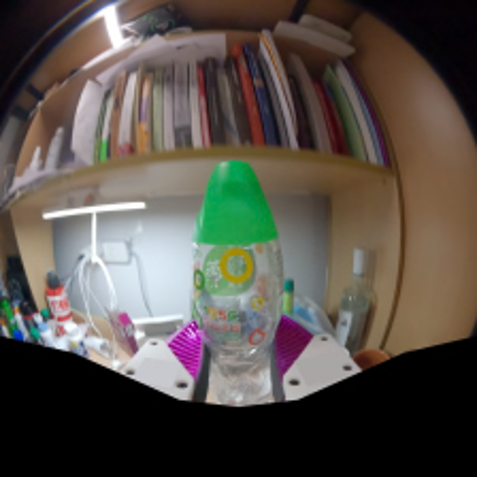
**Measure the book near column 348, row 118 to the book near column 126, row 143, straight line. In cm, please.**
42.1 cm

